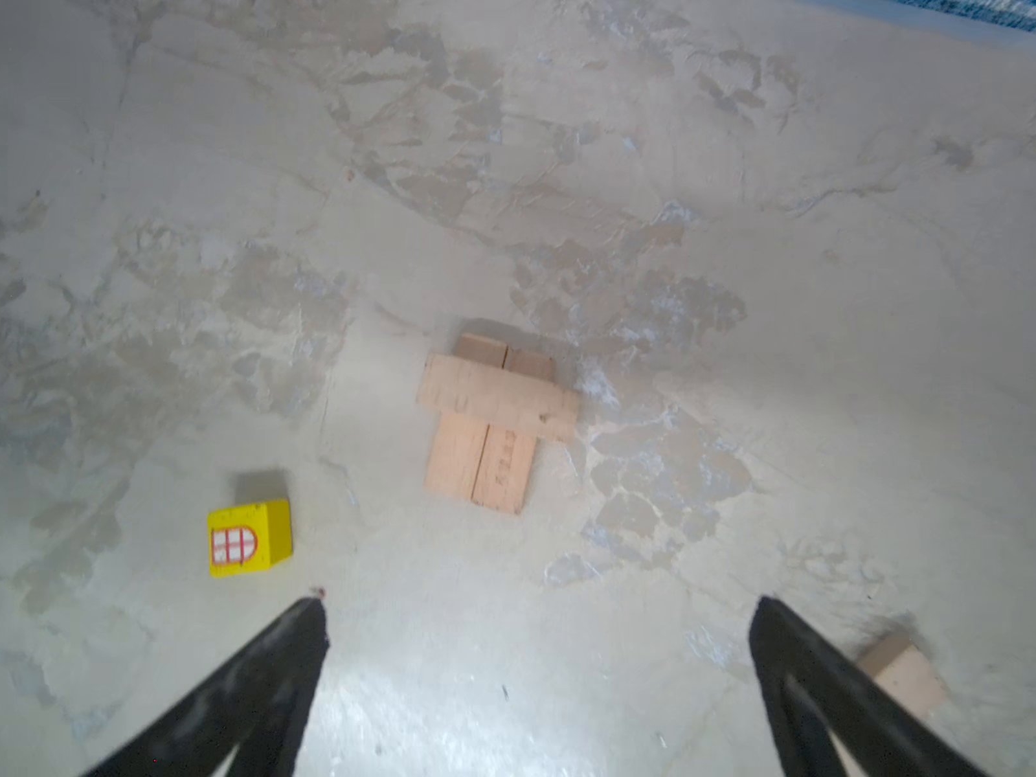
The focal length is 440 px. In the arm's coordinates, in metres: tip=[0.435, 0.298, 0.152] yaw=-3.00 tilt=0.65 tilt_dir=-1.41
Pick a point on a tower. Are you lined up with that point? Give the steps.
Tower: at (496, 416)
Spot straight below the gripper: (540, 538)
Error right in the image ≈ -0.019 m
Error up in the image ≈ 0.054 m
Image right, in the arm's axes = (cos(yaw), sin(yaw)) = (cos(-3.00), sin(-3.00)) = (-0.990, -0.141)
Image up, in the arm's axes = (-sin(yaw), cos(yaw)) = (0.141, -0.990)
Move = error right × image right + error up × image up = -0.019 × (-0.990, -0.141) + 0.054 × (0.141, -0.990) = (0.026, -0.051) m
Goal = tip + move = (0.435, 0.298) + (0.026, -0.051) = (0.461, 0.247) m
Distance to move = √(0.026² + (-0.051)²) = 0.057 m
Lined up (within 0.02 m)? 0.057 ≥ 0.02, so no
